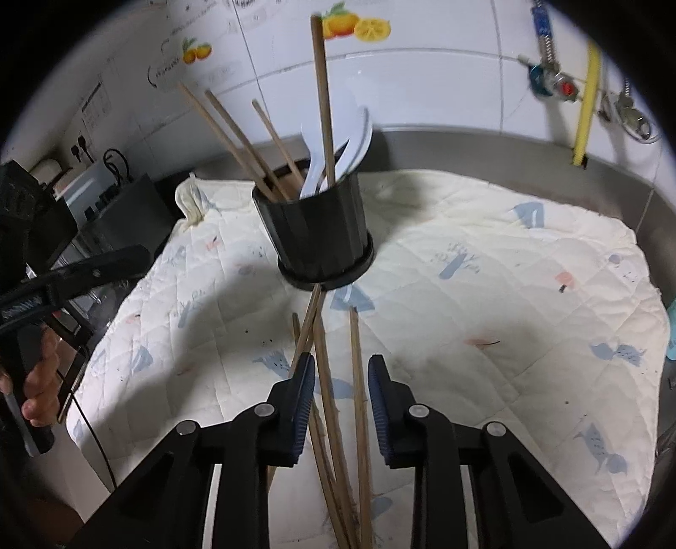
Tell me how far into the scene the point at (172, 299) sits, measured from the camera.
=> The depth of the point at (172, 299) is 32.0 cm.
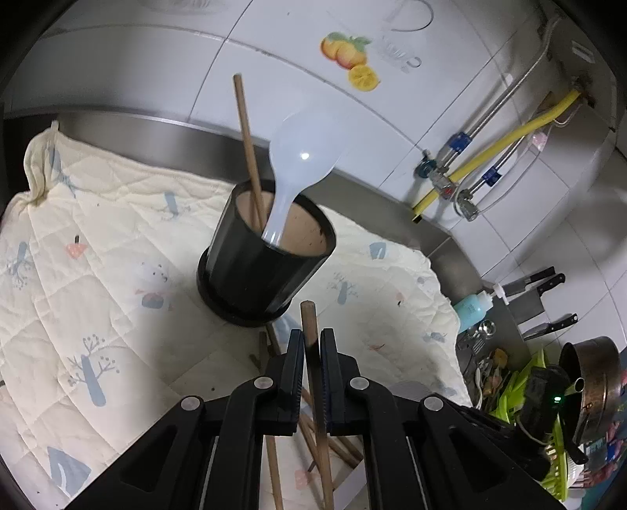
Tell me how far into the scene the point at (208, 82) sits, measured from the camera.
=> The depth of the point at (208, 82) is 19.3 cm.
